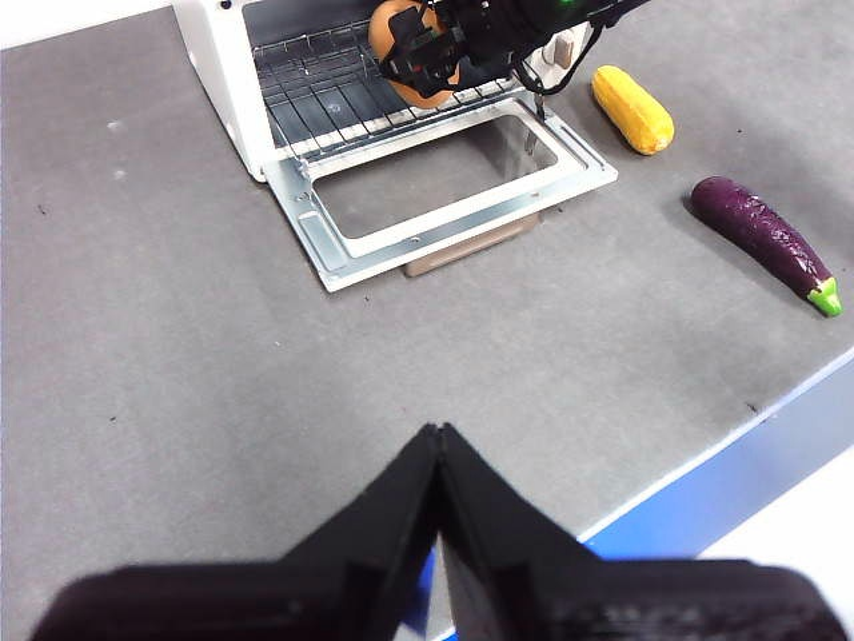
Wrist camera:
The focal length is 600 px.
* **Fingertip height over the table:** 319mm
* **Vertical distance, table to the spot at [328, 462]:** 0mm
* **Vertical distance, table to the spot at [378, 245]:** 50mm
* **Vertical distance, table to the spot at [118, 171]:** 0mm
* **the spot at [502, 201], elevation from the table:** 50mm
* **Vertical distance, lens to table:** 439mm
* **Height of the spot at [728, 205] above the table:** 29mm
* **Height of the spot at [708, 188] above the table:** 25mm
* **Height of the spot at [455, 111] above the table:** 41mm
